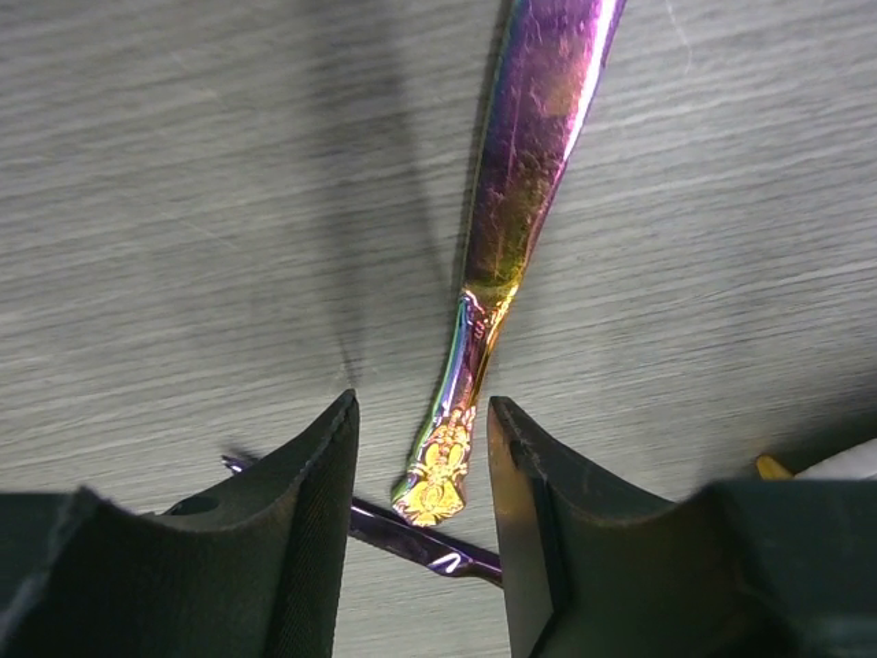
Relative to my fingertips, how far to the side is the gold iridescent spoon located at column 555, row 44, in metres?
0.024 metres to the right

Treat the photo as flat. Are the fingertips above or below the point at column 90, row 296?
below

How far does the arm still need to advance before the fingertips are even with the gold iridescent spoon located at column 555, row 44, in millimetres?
18 millimetres

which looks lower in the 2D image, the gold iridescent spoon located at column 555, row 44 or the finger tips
the finger tips

